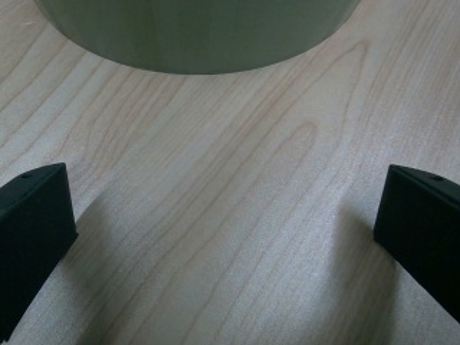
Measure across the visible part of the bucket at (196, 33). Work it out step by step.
Physical size ≈ 10.5 cm
Edges: (68, 37), (327, 37)
Size in pixels = 327 - 68 = 259 px
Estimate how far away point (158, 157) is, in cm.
10.7
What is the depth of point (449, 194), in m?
0.066
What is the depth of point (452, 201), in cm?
6.5
